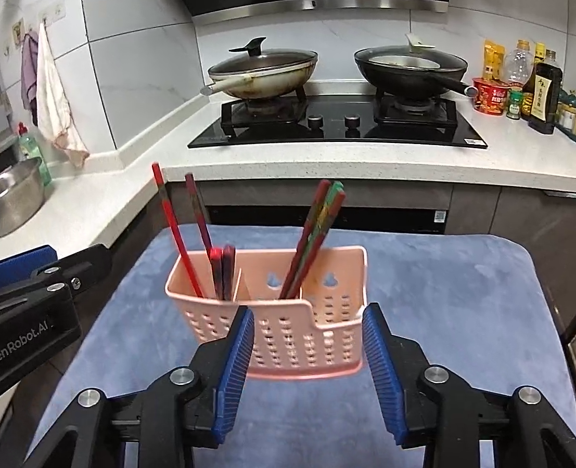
In this photo, of the point at (59, 164) and the point at (565, 210), the one closer to the camera is the point at (565, 210).
The point at (113, 248) is at a depth of 57.9 centimetres.
Along the camera's viewing axis, the point at (471, 363) is 31.9 centimetres out.
The picture puts the point at (290, 77) at a depth of 77.5 centimetres.
As the crow flies, the point at (471, 363) to the point at (77, 174) is 102.6 centimetres.
The point at (205, 130) is at a depth of 88.2 centimetres.
Seen from the camera, the point at (77, 174) lies at a depth of 79.9 centimetres.
